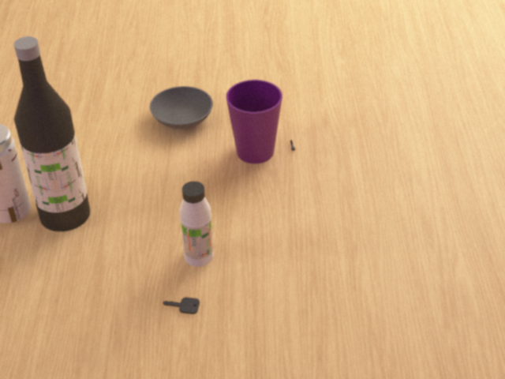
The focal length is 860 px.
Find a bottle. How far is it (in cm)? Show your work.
Location: (196, 225)
Edges: (181, 224), (211, 222)
Size in pixels = √((211 - 181)² + (224 - 222)²) = 30 px
True size ≈ 4.0 cm
Depth = focal length · true size / size in pixels = 860 · 4.0 / 30 = 114.7 cm
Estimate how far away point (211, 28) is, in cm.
166.7
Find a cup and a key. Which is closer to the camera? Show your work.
Cup: at (254, 125), depth ≈ 130.6 cm
Key: at (185, 305), depth ≈ 115.5 cm
Compare the depths: 115.5 < 130.6
Closer to the camera: key
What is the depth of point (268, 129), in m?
1.32
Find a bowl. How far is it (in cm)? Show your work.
Location: (181, 106)
Edges: (150, 107), (211, 107)
Size in pixels = 211 - 150 = 61 px
True size ≈ 10.3 cm
Depth = focal length · true size / size in pixels = 860 · 10.3 / 61 = 145.2 cm
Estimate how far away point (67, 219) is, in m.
1.25
